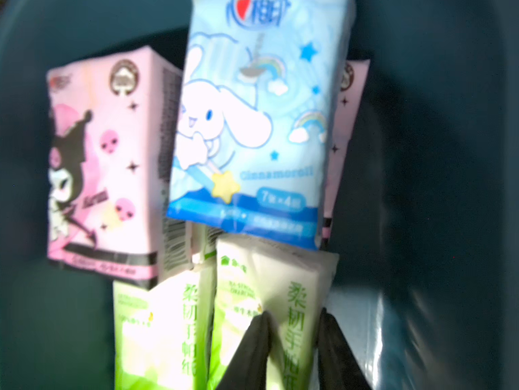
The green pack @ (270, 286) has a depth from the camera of 8.5 centimeters.
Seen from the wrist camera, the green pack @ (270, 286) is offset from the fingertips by 0.8 centimeters left.
